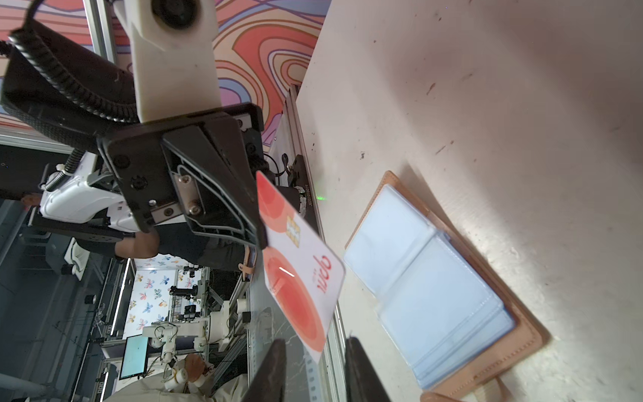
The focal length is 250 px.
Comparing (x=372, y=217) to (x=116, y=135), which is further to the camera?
(x=372, y=217)

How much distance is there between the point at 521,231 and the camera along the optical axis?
0.514 feet

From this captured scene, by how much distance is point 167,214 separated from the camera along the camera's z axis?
17.2cm

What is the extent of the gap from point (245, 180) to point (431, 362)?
0.600ft

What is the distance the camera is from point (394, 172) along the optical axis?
264 mm

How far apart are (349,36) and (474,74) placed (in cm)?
23.9

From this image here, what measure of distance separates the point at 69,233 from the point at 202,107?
1.133 ft

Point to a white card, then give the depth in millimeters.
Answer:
[303,271], 99 millimeters

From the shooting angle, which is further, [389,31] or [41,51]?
[389,31]

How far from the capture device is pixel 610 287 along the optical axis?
0.402ft

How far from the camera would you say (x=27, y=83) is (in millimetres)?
148

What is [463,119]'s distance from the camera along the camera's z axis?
200 mm

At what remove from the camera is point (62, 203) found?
30.2 cm

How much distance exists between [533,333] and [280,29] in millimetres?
590

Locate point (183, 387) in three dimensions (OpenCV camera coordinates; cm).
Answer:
(-49.7, 62.9, 87.8)

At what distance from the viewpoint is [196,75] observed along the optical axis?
14.9 centimetres

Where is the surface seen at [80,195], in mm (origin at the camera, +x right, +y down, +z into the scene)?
(-278, -6, 283)
